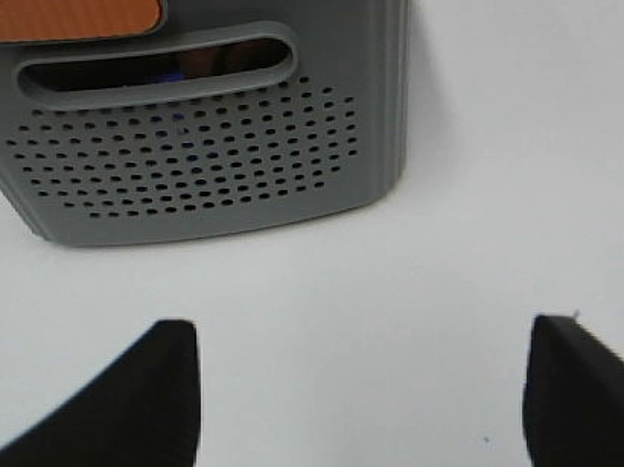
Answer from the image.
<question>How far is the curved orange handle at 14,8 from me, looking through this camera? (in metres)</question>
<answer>Looks like 0.291m.</answer>
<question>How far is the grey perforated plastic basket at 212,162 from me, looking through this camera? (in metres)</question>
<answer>Looks like 0.384m.</answer>
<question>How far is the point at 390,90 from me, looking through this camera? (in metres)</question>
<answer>Looks like 0.375m.</answer>
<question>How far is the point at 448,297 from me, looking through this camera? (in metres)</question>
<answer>Looks like 0.408m.</answer>
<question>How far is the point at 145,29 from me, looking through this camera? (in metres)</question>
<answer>Looks like 0.298m.</answer>
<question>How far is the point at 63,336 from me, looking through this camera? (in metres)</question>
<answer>Looks like 0.420m.</answer>
